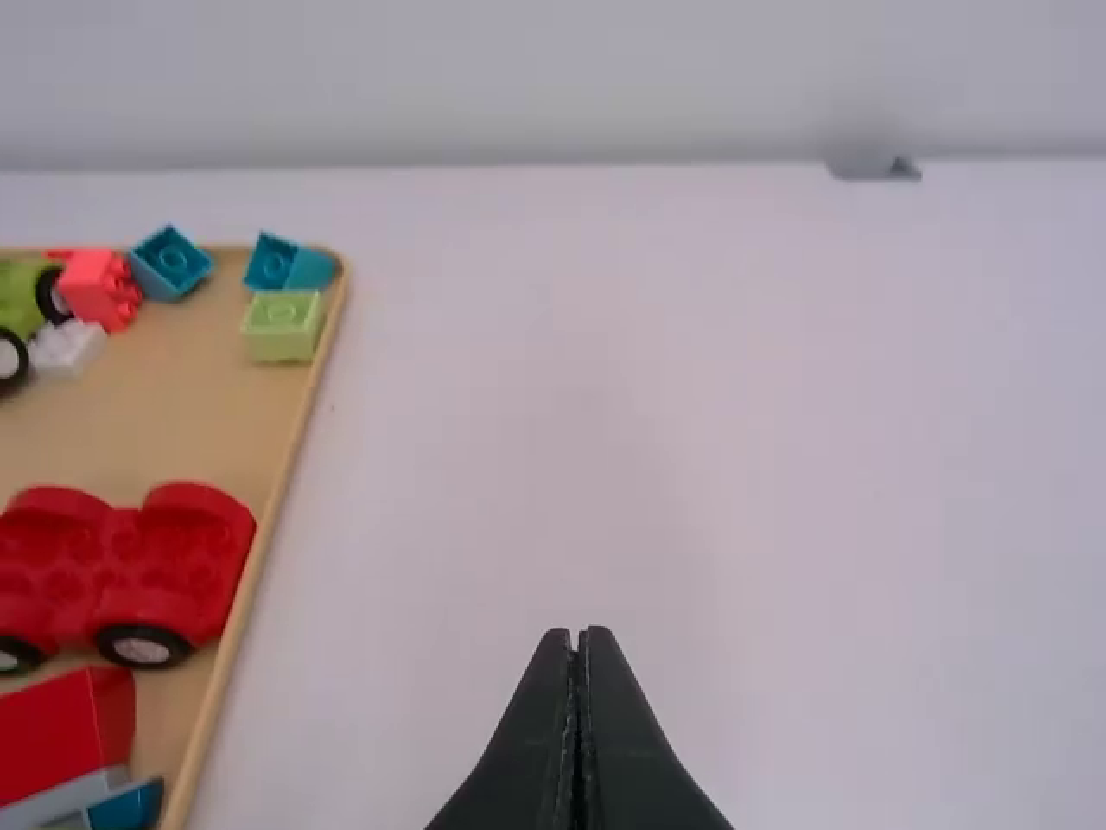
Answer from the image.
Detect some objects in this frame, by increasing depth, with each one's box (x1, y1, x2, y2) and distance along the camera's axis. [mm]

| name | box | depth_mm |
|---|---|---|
| red toy car | [0, 667, 164, 830] | 191 |
| red toy block | [0, 667, 135, 808] | 191 |
| red toy car | [0, 482, 256, 674] | 228 |
| wooden tray | [0, 247, 347, 830] | 322 |
| green toy car | [0, 258, 73, 398] | 327 |
| light green toy block | [242, 290, 325, 363] | 329 |
| white toy block | [28, 318, 107, 377] | 330 |
| red toy block | [57, 249, 143, 332] | 336 |
| blue toy block | [128, 225, 213, 303] | 365 |
| blue toy block | [244, 232, 337, 290] | 369 |

